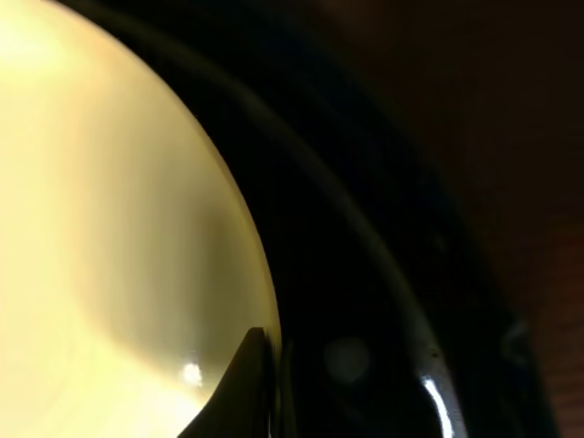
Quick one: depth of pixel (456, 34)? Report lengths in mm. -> About 104 millimetres
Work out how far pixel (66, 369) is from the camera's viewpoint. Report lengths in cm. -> About 11.1 centimetres
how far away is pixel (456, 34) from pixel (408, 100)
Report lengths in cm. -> About 2.1 centimetres
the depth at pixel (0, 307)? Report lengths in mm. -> About 111 millimetres
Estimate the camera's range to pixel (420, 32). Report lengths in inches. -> About 4.1 inches
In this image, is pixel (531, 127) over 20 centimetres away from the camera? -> No
